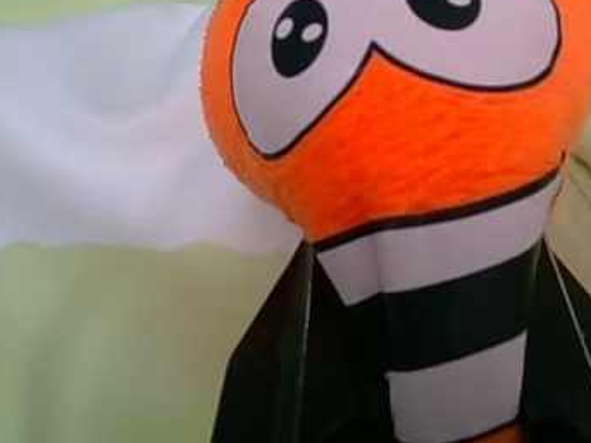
**what's the real distance the orange plush toy at 402,49 to pixel 204,221**
About 9.1 cm.

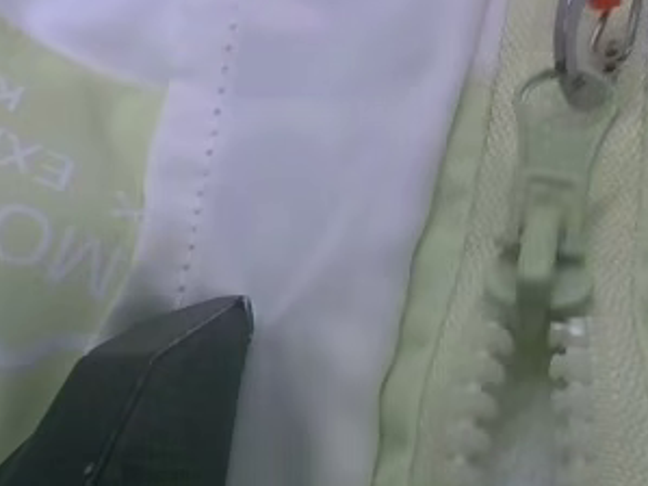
**what's the real distance the zipper slider at 553,272 to pixel 137,461**
About 4.5 cm.

